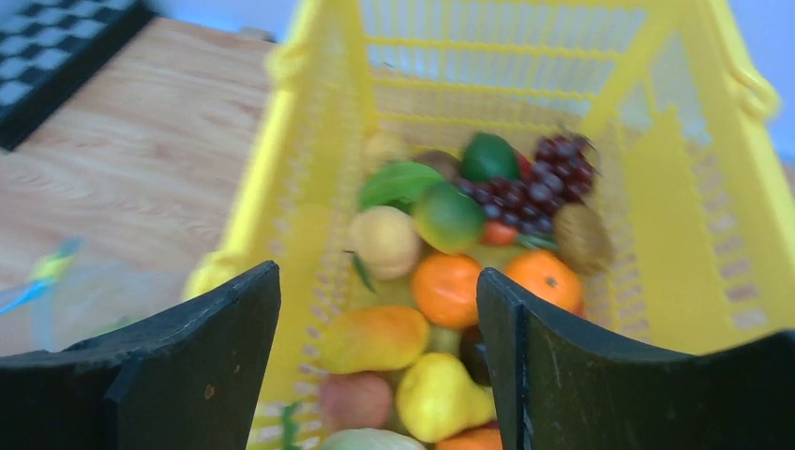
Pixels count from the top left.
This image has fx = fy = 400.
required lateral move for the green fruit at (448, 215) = right
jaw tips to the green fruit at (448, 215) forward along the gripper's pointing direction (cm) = 16.1
